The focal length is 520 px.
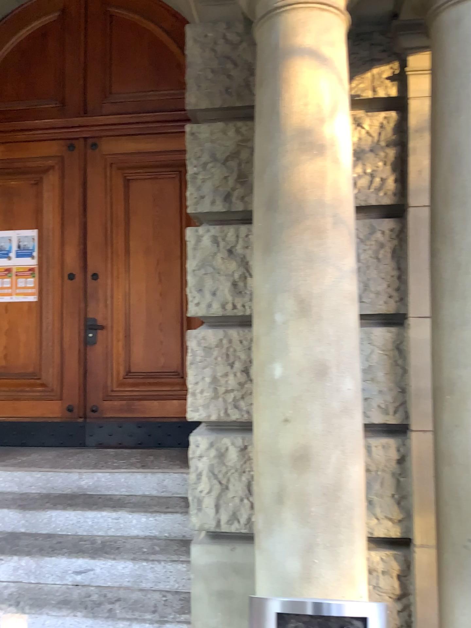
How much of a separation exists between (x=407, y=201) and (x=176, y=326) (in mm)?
2299

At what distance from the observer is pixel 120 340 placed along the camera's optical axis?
4.29m

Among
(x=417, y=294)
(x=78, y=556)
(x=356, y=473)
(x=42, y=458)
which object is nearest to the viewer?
(x=356, y=473)

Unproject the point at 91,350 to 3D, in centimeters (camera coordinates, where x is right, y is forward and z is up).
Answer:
(-119, 432, -36)

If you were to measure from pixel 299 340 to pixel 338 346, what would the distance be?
144 mm

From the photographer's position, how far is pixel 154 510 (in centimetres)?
330

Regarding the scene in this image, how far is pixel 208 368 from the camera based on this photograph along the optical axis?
2512mm

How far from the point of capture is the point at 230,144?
2.58 m

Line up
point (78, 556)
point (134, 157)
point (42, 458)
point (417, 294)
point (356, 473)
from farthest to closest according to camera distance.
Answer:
point (134, 157) > point (42, 458) > point (78, 556) > point (417, 294) > point (356, 473)

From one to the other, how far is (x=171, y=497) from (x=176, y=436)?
79 cm

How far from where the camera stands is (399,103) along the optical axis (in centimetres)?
244

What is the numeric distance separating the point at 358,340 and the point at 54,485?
2364 millimetres

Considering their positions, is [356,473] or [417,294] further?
[417,294]

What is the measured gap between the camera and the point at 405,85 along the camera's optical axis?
2420 mm

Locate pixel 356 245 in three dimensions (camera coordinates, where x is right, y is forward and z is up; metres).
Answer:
(0.57, 2.46, 0.29)

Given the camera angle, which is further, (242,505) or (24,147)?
(24,147)

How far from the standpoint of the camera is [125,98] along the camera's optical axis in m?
4.38

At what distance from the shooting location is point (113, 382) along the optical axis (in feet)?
14.0

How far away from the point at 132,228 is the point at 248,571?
283 cm

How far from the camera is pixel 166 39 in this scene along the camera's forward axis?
14.4 feet

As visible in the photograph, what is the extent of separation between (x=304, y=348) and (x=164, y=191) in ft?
9.32

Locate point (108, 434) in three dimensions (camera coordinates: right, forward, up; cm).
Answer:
(-102, 420, -103)

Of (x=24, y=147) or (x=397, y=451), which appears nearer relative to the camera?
(x=397, y=451)
